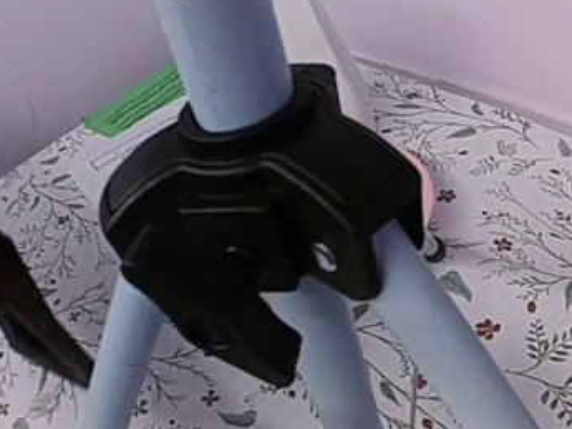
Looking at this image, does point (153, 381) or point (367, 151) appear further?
point (153, 381)

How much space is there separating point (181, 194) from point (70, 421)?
35.6cm

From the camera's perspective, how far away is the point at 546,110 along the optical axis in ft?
1.758

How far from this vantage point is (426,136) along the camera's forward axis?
535 mm

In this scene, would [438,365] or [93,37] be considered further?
[93,37]

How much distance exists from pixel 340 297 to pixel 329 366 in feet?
0.079

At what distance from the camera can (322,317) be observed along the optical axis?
132 millimetres

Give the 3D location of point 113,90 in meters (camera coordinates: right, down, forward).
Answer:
(-0.271, -0.194, 0.846)

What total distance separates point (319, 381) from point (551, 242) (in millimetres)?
313

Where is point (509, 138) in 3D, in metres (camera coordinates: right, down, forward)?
(0.210, -0.074, 0.503)

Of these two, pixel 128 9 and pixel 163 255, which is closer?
pixel 163 255

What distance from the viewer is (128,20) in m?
0.814

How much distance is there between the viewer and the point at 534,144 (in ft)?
1.601

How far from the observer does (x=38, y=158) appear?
0.715 metres

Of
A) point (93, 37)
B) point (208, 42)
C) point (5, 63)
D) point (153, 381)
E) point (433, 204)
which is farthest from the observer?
point (93, 37)

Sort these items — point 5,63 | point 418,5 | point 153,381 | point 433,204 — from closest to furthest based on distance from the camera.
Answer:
point 153,381 < point 433,204 < point 418,5 < point 5,63

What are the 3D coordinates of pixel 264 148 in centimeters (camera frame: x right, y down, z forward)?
(-0.4, -1.1, 9.5)

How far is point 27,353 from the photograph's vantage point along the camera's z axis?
0.809ft

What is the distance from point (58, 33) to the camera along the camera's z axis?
752 millimetres

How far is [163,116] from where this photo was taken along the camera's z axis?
2.293 ft

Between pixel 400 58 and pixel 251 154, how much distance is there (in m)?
0.625

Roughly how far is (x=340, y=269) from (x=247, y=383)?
0.301 m

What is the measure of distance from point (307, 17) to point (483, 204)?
0.712 feet
